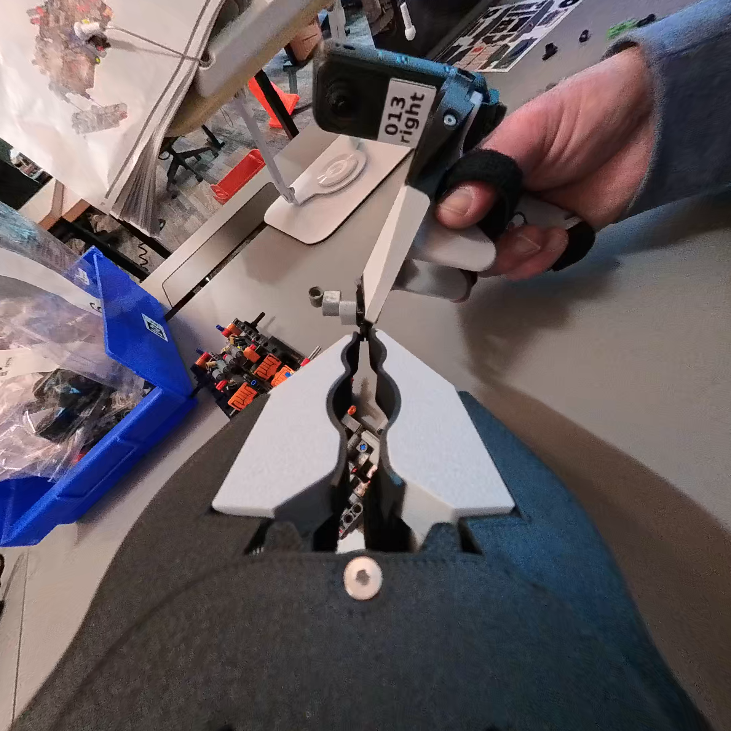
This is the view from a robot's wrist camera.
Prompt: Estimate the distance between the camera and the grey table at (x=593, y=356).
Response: Somewhere near 19.7cm.

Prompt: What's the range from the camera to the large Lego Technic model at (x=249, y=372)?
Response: 27.4cm.

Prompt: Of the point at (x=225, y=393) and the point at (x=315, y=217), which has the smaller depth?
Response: Looks like the point at (x=225, y=393).

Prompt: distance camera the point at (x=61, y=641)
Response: Approximately 26.9cm.

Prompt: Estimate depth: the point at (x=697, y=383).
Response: Estimated at 16.9cm.

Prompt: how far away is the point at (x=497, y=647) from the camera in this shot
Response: Approximately 4.2cm.

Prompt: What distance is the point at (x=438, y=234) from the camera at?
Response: Estimated at 15.6cm.

